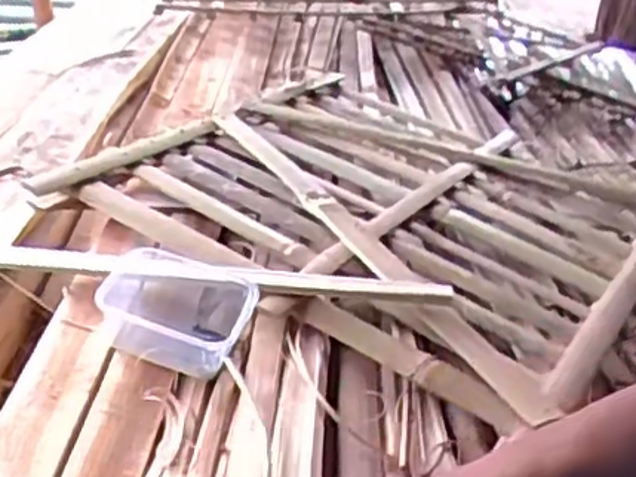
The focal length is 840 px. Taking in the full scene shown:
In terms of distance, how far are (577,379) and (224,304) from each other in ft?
0.91

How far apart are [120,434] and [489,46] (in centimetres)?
101.1

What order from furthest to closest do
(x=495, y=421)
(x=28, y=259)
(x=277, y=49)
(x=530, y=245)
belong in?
(x=277, y=49)
(x=530, y=245)
(x=28, y=259)
(x=495, y=421)

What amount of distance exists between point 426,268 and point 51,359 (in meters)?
0.32

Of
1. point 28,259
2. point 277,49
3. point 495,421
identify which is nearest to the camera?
point 495,421

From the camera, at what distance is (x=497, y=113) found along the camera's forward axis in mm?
1224

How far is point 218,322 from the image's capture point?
26.16 inches

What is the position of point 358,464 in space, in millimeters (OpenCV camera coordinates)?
(27, 152, 565)

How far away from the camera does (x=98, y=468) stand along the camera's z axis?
1.716ft

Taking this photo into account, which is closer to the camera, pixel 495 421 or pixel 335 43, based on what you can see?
pixel 495 421

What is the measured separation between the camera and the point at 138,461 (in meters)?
0.53

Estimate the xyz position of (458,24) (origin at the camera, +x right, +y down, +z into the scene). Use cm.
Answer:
(22.1, -33.6, 131.9)

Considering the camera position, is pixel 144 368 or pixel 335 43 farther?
pixel 335 43

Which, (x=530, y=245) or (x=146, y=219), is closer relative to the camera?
(x=146, y=219)

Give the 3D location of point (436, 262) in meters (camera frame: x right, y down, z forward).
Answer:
(0.105, 0.022, 0.747)

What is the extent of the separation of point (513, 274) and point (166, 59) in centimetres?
66.4

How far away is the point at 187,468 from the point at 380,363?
0.573 feet

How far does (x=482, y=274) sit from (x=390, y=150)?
240 mm

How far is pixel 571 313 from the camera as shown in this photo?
0.74 meters

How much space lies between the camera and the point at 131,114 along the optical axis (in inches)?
40.86

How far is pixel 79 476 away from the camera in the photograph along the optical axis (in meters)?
0.51

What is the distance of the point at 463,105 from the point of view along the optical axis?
118.2cm

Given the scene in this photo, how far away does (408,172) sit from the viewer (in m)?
0.90
